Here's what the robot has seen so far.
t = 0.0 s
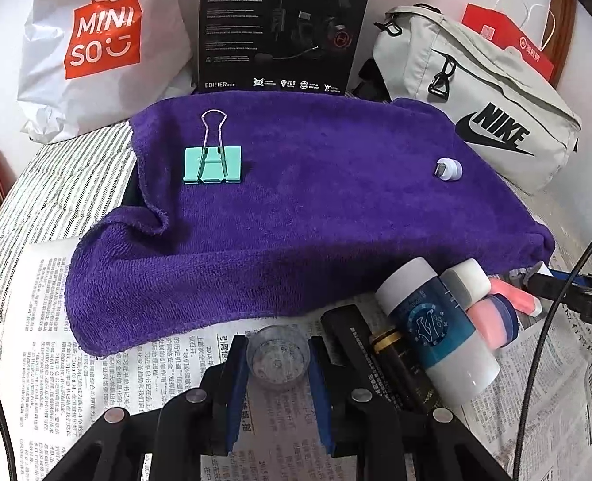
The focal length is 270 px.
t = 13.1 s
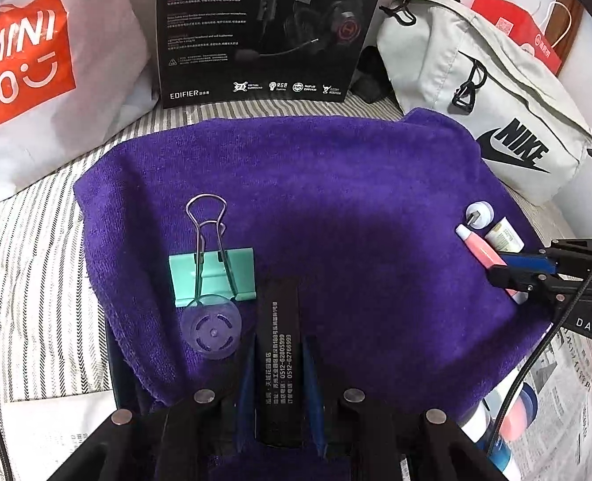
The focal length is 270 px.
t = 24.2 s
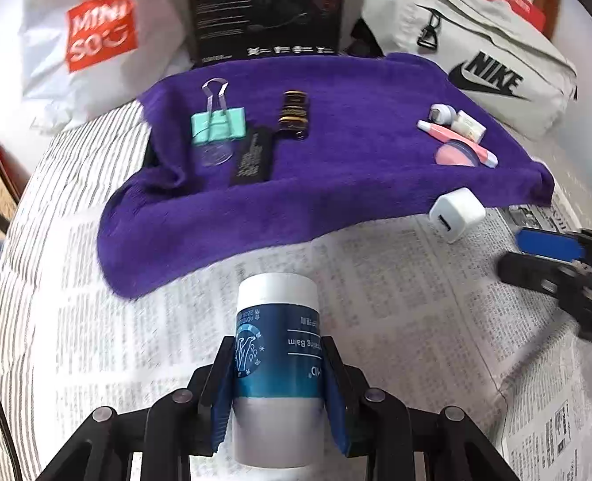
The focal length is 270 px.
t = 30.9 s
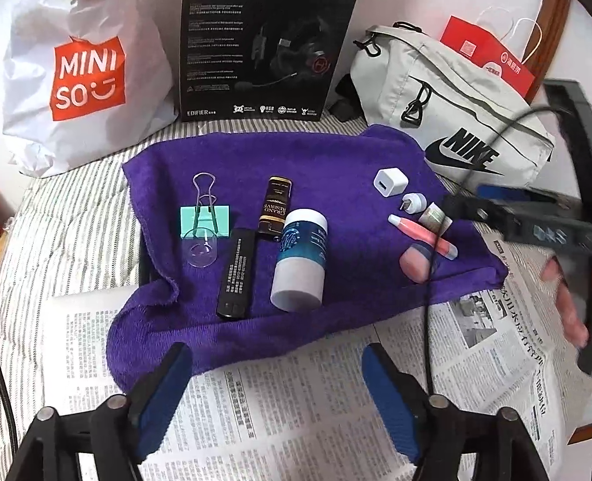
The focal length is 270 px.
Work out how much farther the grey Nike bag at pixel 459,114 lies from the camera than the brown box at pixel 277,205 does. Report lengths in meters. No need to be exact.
0.06m
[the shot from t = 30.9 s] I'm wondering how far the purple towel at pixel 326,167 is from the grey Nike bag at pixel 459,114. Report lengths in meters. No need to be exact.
0.22m
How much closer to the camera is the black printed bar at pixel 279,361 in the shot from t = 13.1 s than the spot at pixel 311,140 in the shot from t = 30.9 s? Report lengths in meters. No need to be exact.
0.19m
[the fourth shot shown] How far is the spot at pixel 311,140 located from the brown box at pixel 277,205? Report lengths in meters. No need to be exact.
0.10m
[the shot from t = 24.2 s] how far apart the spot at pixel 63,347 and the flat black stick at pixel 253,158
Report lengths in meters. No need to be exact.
0.17m
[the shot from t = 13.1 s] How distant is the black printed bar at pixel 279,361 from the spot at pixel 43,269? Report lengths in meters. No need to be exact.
0.17m
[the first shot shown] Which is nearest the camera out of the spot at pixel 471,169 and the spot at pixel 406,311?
the spot at pixel 406,311
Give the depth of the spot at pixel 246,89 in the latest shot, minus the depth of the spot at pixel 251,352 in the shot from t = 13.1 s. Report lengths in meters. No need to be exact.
0.22m
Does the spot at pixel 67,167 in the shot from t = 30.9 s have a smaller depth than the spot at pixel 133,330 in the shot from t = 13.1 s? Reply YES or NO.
NO
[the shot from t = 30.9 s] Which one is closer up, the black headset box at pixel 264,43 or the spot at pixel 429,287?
the spot at pixel 429,287
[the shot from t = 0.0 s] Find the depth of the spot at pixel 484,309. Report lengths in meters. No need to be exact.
0.14m
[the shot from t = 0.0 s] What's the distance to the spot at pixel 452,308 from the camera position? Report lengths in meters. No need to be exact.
0.11m
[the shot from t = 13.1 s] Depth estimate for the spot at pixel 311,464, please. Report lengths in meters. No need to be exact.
0.09m
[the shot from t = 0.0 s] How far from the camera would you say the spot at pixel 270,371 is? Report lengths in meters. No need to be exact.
0.11m
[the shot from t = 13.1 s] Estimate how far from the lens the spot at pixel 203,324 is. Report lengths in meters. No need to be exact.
0.12m
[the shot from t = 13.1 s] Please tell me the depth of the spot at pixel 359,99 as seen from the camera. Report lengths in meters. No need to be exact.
0.33m
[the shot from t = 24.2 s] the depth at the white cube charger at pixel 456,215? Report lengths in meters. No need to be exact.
0.15m
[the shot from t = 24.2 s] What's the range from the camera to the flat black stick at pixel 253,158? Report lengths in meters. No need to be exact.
0.17m
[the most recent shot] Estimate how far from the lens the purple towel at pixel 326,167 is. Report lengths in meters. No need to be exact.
0.31m
